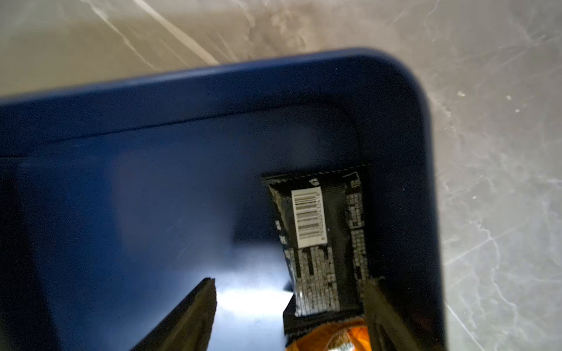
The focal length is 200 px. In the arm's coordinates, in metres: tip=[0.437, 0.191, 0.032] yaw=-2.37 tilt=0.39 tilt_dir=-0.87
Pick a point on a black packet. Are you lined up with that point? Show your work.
Black packet: at (325, 243)
Where the gripper would land: (285, 276)
Gap right in the picture ≈ 0.020 m
Gap up in the picture ≈ 0.018 m
Picture right, in the arm's axes = (cos(yaw), sin(yaw)) = (cos(-2.37), sin(-2.37)) = (-0.717, -0.697)
Picture up, in the arm's axes = (-sin(yaw), cos(yaw)) = (0.697, -0.717)
Move = gap right * picture right + gap up * picture up = 0.020 * (-0.717, -0.697) + 0.018 * (0.697, -0.717) = (-0.002, -0.027) m
Goal = tip + move = (0.437, 0.191) + (-0.002, -0.027) = (0.435, 0.164) m
Distance to move = sqrt((-0.002)^2 + (-0.027)^2) = 0.027 m
Lined up (within 0.02 m)? 0.027 >= 0.02, so no
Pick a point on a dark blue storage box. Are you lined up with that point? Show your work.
Dark blue storage box: at (135, 205)
Where the gripper would land: (285, 276)
Gap right in the picture ≈ -0.084 m
Gap up in the picture ≈ 0.034 m
Picture right, in the arm's axes = (cos(yaw), sin(yaw)) = (cos(-2.37), sin(-2.37)) = (-0.717, -0.697)
Picture up, in the arm's axes = (-sin(yaw), cos(yaw)) = (0.697, -0.717)
Move = gap right * picture right + gap up * picture up = -0.084 * (-0.717, -0.697) + 0.034 * (0.697, -0.717) = (0.084, 0.034) m
Goal = tip + move = (0.437, 0.191) + (0.084, 0.034) = (0.521, 0.225) m
Distance to move = sqrt(0.084^2 + 0.034^2) = 0.091 m
Lined up (within 0.02 m)? 0.091 >= 0.02, so no
